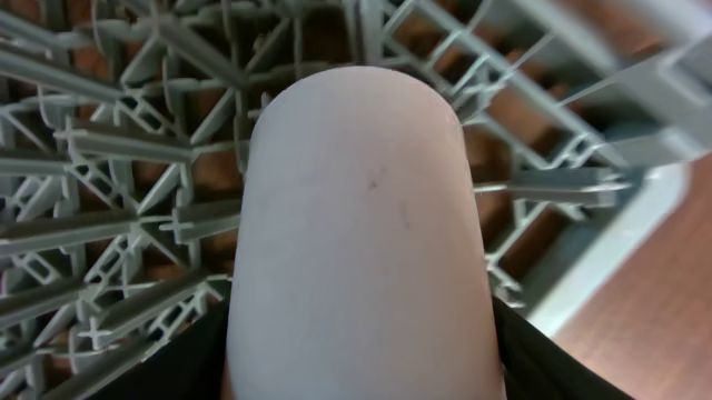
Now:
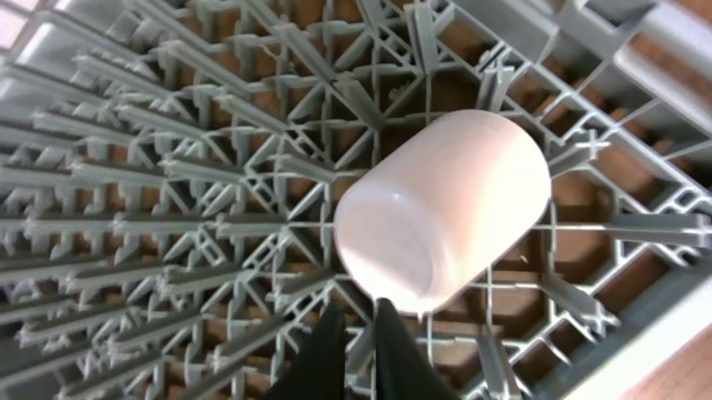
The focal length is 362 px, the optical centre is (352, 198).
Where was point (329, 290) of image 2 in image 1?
[202, 296]
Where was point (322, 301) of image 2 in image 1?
[194, 310]
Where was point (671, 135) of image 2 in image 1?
[565, 78]
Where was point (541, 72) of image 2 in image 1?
[427, 9]
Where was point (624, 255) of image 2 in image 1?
[525, 215]
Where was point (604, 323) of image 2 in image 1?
[509, 289]
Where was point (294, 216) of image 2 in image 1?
[145, 209]
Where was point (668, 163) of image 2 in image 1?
[563, 110]
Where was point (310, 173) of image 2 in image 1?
[145, 154]
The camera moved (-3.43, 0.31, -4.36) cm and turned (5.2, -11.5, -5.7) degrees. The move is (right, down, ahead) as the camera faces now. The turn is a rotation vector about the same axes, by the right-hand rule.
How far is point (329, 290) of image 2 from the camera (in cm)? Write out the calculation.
Match in image 1: (202, 296)
Lens distortion: small
Without the rotation = (202, 296) rotated by (-5.2, 11.5, 5.7) degrees = (269, 313)
Shift in x = 269 - 329 = -60 px
Pixels from centre = 269 - 352 = -83 px
Depth = (focal length × move right - pixels from centre × move ahead) / shift = (362 × (-3.43) - (-83) × (-4.36)) / (-60) = (-1241.66 - 361.88) / (-60) = -1603.54 / (-60) = 26.7 cm
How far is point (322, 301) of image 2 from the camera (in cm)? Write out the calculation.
Match in image 1: (194, 310)
Lens distortion: small
Without the rotation = (194, 310) rotated by (-5.2, 11.5, 5.7) degrees = (260, 326)
Shift in x = 260 - 322 = -62 px
Pixels from centre = 260 - 352 = -92 px
Depth = (focal length × move right - pixels from centre × move ahead) / shift = (362 × (-3.43) - (-92) × (-4.36)) / (-62) = (-1241.66 - 401.12) / (-62) = -1642.78 / (-62) = 26.5 cm
